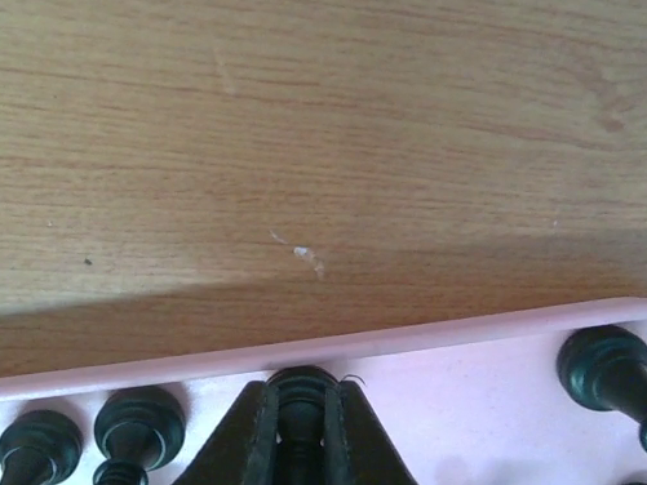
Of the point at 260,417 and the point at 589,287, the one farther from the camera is the point at 589,287.
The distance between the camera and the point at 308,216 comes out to 10.6 cm.
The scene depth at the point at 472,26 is 9.8 cm.
